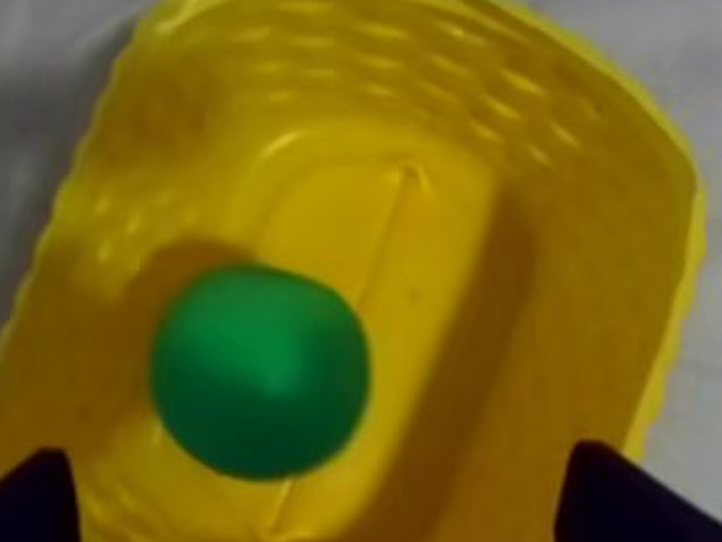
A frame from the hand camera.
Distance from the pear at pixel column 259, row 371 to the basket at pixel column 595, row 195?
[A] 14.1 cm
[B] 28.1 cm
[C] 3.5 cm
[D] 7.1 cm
A
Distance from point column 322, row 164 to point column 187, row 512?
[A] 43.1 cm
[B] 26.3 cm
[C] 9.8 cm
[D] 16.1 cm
D
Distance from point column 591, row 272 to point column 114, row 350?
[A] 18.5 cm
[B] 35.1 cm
A
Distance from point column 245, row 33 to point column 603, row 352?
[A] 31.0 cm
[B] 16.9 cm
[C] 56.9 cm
B
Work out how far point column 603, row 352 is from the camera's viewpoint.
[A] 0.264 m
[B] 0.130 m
A
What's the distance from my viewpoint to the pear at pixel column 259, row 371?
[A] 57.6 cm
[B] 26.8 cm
B
